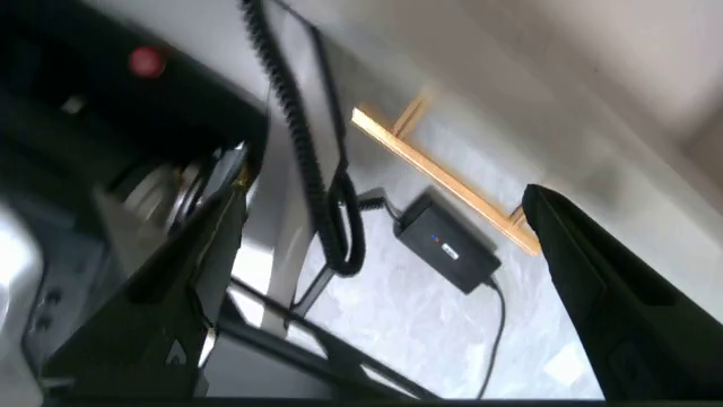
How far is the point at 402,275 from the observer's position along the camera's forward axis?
2.582 feet

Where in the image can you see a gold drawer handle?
(445, 180)

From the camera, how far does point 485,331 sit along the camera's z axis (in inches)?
33.64

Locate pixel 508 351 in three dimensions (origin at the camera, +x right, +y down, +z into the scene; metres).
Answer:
(0.362, 0.354, 0.884)

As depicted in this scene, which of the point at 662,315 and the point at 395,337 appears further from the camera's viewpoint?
the point at 395,337

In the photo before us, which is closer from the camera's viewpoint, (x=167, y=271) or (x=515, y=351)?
(x=167, y=271)

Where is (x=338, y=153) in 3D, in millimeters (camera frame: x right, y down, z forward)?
(-25, -62, 449)

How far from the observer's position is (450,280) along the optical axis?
2.595 ft

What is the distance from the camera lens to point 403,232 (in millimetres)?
737

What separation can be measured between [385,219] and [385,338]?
0.35 meters

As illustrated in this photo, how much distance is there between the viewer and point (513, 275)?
0.77 metres

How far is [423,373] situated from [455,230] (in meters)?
0.45

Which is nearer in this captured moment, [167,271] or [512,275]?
[167,271]

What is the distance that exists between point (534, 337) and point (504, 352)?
82mm

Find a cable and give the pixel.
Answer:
(503, 321)

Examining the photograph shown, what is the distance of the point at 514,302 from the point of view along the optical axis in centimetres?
80.5

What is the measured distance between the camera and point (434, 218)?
720 millimetres

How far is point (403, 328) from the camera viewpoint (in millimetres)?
872

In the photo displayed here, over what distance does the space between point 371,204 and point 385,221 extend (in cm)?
4.4
